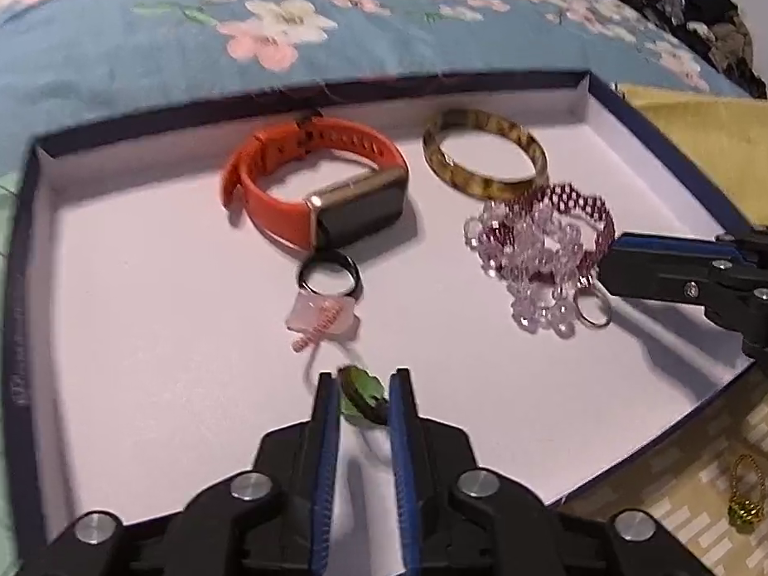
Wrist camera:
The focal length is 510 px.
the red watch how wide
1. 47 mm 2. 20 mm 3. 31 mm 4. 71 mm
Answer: 4
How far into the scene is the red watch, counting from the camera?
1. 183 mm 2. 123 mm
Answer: 1
